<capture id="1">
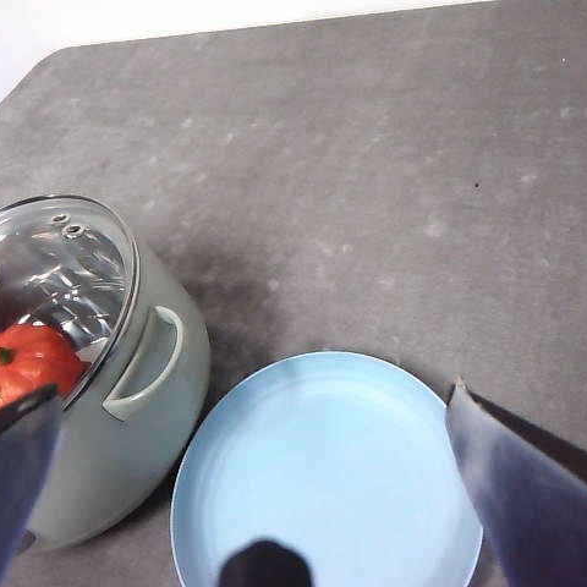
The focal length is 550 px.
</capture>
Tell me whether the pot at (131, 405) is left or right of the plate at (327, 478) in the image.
Left.
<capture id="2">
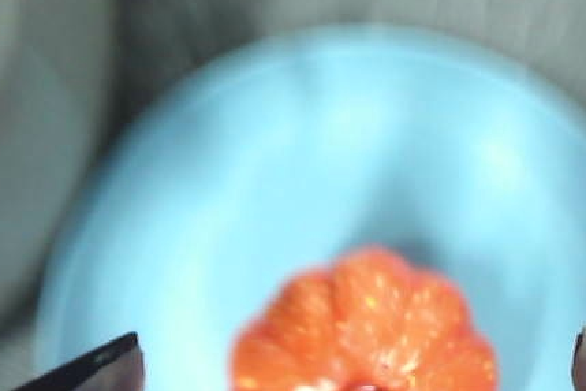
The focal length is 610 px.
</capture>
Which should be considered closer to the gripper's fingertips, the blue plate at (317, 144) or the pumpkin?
The pumpkin.
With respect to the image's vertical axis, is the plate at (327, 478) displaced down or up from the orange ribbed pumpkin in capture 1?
Down.
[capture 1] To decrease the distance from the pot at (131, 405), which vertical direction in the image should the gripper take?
Down.
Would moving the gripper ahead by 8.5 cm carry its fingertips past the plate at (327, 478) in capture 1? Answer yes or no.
No.
